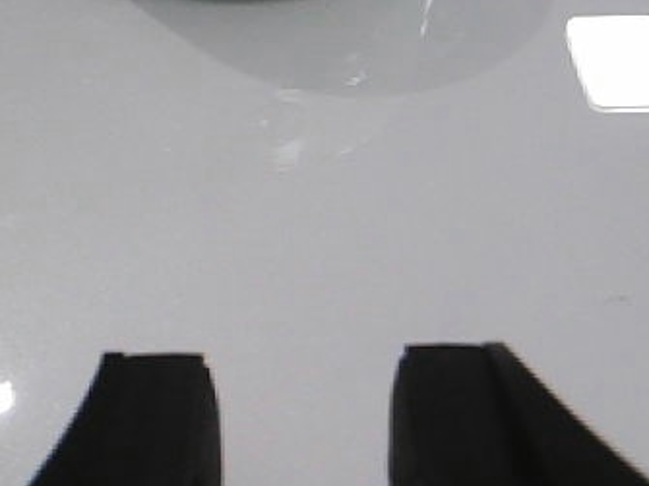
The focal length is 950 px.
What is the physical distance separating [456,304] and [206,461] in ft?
1.148

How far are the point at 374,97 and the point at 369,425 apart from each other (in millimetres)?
202

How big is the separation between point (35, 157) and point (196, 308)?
13.1 cm

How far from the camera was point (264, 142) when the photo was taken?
50.0 centimetres

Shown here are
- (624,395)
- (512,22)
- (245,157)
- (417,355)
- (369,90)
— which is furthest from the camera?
(512,22)

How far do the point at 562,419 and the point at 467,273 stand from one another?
0.354m

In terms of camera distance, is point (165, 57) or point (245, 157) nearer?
point (245, 157)

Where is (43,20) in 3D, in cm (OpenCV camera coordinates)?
(-16.9, -13.4, 56.0)

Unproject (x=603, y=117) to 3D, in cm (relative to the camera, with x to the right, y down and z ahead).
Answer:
(15.2, -6.9, 52.4)

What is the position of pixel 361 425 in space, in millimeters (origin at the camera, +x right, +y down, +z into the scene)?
(15, 73, 397)

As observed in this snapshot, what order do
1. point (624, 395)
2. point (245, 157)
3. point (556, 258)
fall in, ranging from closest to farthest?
point (624, 395) < point (556, 258) < point (245, 157)

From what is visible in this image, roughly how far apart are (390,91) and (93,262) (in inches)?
7.56

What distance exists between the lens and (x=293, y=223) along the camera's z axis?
0.466 metres

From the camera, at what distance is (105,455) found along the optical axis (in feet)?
0.305

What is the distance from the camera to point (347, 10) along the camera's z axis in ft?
1.894

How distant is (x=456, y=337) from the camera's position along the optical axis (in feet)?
1.407

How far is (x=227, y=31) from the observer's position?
55.9 cm

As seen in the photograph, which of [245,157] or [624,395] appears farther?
[245,157]

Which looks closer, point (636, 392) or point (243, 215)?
point (636, 392)

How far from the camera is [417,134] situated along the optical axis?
509 mm

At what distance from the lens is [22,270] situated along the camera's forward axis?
44.2 cm

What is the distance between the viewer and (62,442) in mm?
96

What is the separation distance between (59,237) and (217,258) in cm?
7.8
